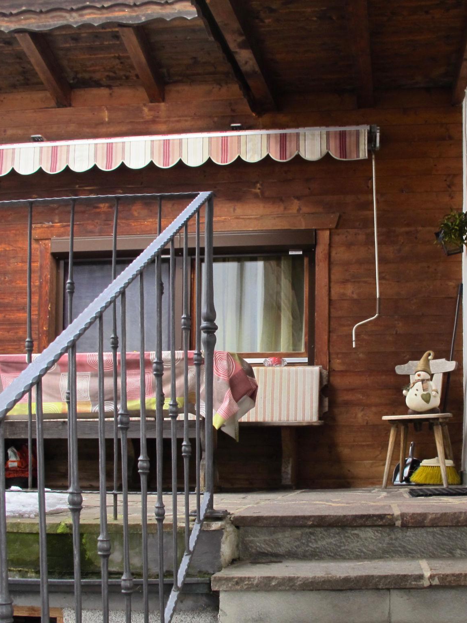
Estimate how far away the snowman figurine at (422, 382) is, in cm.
449.6
